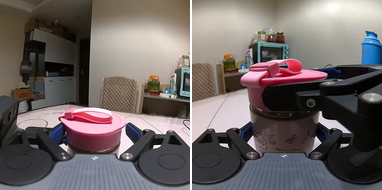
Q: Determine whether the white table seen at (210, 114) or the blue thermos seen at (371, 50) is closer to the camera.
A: white table
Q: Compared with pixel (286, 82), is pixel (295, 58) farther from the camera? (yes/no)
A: yes
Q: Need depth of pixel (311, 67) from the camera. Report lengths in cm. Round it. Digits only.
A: 117
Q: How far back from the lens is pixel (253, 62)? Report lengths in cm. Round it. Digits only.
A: 113
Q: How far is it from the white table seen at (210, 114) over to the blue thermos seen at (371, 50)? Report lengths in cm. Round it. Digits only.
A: 69
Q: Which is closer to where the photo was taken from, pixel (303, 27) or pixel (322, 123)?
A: pixel (322, 123)
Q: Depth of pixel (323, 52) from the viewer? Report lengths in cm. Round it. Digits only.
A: 103
